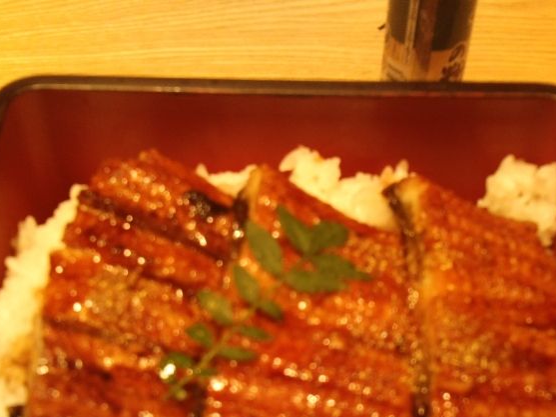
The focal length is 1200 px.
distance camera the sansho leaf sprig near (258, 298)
Depth: 33.2 centimeters.
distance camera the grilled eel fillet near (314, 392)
Depth: 32.3 centimeters.
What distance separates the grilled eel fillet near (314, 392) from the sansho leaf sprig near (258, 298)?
3.1 centimeters or so.
